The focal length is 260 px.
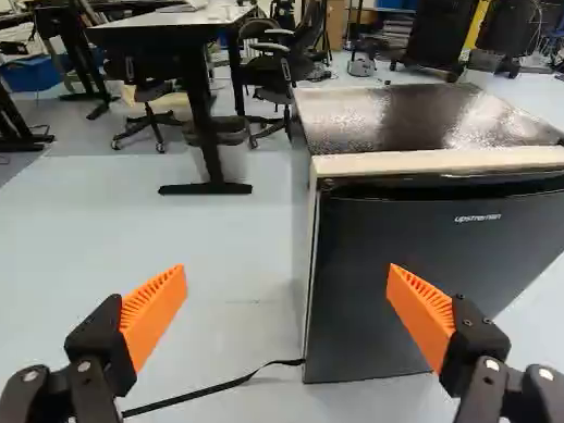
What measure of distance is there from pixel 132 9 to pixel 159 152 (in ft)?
2.904

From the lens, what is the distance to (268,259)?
121.1 centimetres

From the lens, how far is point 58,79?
3681 millimetres

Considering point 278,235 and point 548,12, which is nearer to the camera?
point 278,235

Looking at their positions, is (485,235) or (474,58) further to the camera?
(474,58)

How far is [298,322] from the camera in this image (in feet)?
2.996

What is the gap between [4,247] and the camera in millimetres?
1321

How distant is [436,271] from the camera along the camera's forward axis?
0.451m

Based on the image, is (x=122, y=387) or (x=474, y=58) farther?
(x=474, y=58)

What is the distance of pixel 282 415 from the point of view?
77.7 cm

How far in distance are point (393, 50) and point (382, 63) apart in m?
0.317

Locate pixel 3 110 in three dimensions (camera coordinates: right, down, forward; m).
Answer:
(-2.154, -0.785, 1.999)

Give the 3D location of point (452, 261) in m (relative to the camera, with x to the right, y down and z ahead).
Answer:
(0.292, 0.086, 0.436)

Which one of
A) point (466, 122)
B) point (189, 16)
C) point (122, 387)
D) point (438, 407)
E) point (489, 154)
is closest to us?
point (122, 387)

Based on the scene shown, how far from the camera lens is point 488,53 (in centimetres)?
313.3

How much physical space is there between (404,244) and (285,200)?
1.155 metres

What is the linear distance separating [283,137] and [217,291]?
145.0 cm

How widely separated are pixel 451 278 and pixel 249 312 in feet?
2.480

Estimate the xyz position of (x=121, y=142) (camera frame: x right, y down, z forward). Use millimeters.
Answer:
(-1308, -560, 2144)

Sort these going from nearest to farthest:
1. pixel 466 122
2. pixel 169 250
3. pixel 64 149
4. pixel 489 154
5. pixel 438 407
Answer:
pixel 489 154, pixel 466 122, pixel 438 407, pixel 169 250, pixel 64 149

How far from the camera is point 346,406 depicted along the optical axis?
788 mm

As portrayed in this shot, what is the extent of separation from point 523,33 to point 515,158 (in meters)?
4.402

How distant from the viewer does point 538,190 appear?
0.351 m
